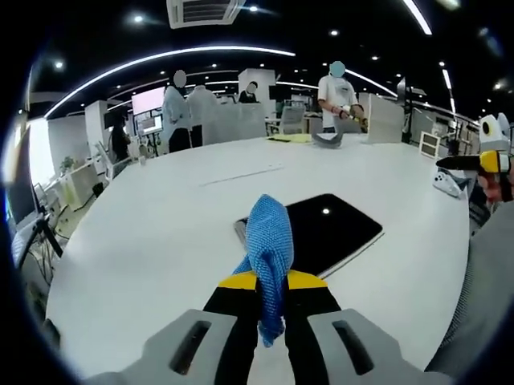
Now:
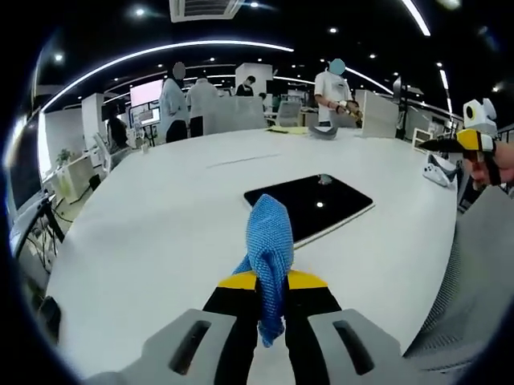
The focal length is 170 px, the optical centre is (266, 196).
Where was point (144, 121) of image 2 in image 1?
[147, 129]
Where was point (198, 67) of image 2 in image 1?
[200, 74]
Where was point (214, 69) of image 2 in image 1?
[216, 75]
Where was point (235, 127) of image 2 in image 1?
[237, 135]
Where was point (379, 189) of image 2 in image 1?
[389, 207]
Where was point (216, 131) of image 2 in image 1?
[216, 140]
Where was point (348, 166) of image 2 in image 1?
[355, 179]
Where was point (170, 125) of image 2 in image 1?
[172, 133]
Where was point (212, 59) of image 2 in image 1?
[214, 65]
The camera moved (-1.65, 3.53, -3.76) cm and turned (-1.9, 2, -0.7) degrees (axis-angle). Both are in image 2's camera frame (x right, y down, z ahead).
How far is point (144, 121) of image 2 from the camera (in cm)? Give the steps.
In image 1: (147, 129)
Lens distortion: too large to triangulate
Estimated depth ≈ 212.1 cm
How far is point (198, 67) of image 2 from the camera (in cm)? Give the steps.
In image 1: (200, 74)
Lens distortion: too large to triangulate
Estimated depth ≈ 446.9 cm
